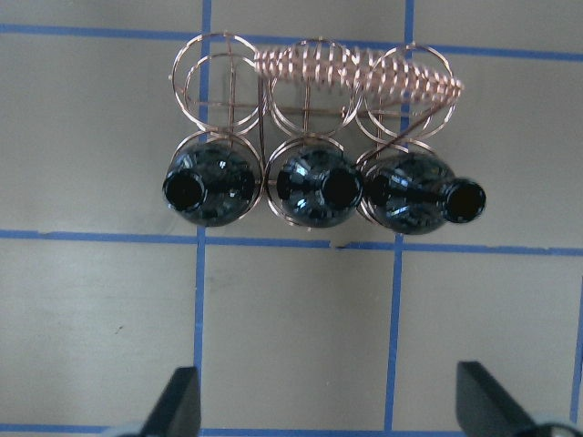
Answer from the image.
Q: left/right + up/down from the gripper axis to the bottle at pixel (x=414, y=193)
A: 0.080 m right / 0.062 m up
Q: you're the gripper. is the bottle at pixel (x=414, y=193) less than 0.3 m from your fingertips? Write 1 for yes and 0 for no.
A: 1
